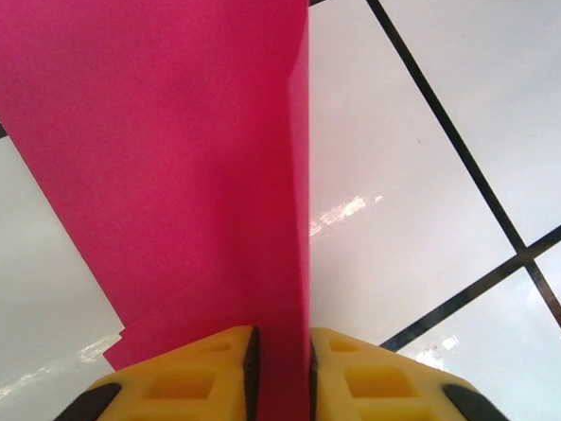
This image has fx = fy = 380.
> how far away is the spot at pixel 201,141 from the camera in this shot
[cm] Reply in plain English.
I'd say 9.9 centimeters.
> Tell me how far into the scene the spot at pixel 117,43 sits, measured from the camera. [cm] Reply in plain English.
Somewhere near 9.9 centimeters.
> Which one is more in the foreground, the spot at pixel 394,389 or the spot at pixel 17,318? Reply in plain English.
Looks like the spot at pixel 394,389.
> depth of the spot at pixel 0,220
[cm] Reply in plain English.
9.3 centimeters.
